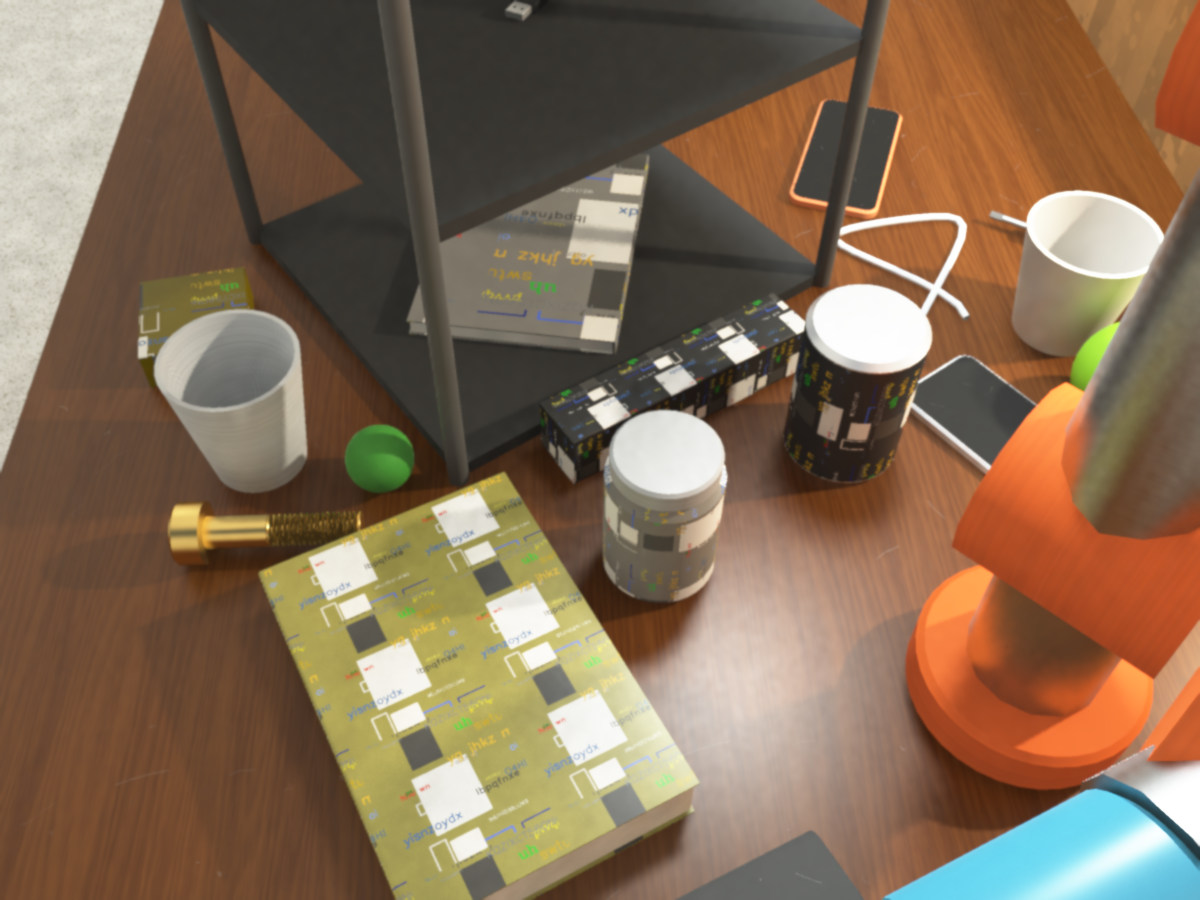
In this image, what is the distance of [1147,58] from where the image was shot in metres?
1.133

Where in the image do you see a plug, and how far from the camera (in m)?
(524, 8), 0.720 m

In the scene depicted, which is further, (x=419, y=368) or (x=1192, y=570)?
(x=419, y=368)

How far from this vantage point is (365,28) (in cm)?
71.5

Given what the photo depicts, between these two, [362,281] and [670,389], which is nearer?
[670,389]

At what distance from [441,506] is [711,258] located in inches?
12.19

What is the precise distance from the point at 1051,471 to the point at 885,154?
51.7cm

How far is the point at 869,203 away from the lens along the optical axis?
917mm

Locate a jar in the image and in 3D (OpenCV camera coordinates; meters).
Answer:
(662, 505), at (0.033, 0.029, 0.614)

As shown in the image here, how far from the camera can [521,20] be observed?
28.32 inches

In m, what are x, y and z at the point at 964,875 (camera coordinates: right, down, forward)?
(0.091, 0.106, 0.290)

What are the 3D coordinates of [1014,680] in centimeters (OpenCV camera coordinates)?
(21.2, 11.8, 59.3)

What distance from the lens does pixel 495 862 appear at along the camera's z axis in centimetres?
55.3

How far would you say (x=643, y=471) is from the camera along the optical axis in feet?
2.028

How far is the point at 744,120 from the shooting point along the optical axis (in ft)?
3.286

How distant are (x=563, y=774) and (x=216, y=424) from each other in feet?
0.933

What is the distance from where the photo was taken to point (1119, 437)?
1.538 ft

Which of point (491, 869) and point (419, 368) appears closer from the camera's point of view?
point (491, 869)

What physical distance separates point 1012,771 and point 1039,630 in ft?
0.306
